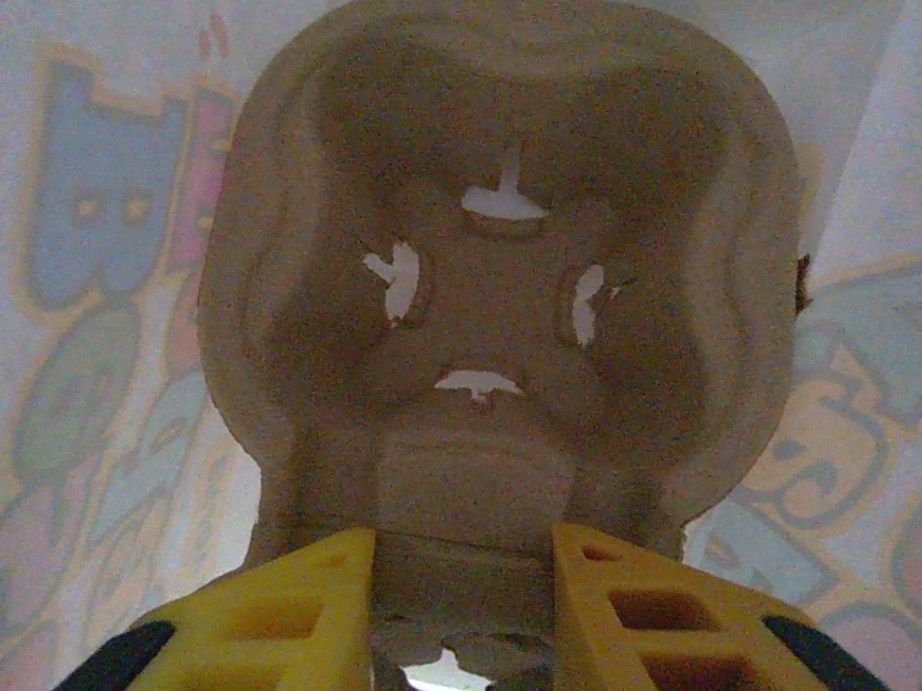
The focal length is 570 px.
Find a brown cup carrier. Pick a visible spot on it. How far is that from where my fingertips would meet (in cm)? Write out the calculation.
Where the fingertips would meet: pixel (463, 560), depth ≈ 9.3 cm
Brown cup carrier: pixel (497, 295), depth ≈ 14.4 cm
Forward = object depth − fingertip depth = 14.4 − 9.3 = 5.1 cm
Right of the fingertips ≈ 0.9 cm
Down from the fingertips ≈ -4.8 cm
Straight-line distance = √(forward² + right² + down²) = √(5.1² + 0.9² + (-4.8)²) = 7.1 cm
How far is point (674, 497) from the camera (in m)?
0.094
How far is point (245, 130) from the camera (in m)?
0.109
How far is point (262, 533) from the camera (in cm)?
9.2
